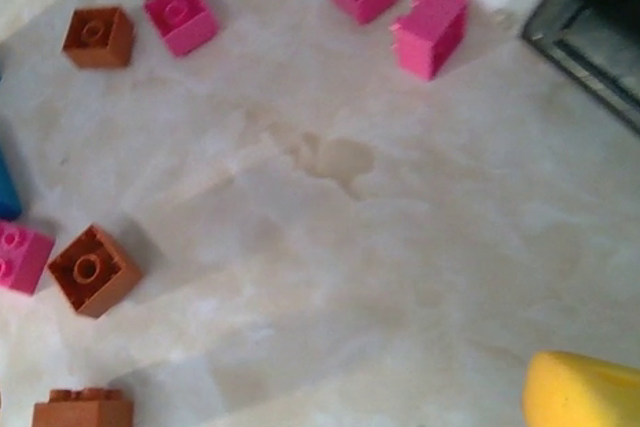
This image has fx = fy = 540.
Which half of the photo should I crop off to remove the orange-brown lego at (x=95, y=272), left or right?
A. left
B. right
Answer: A.
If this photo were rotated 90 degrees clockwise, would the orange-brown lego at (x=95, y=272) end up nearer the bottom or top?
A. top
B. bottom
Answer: A.
